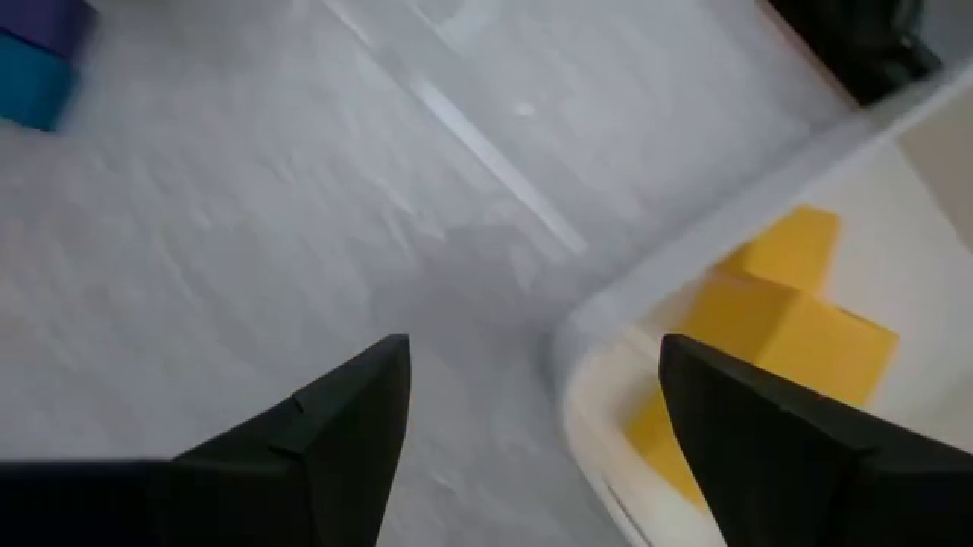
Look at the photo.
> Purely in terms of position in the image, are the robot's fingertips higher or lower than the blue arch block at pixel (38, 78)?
The robot's fingertips are lower in the image.
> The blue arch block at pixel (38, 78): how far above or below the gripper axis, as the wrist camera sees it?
Target offset 6.0 centimeters up.
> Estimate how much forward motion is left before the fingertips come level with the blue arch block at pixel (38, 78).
11.4 centimeters forward.
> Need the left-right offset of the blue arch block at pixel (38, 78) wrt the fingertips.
18.9 centimeters to the left or so.
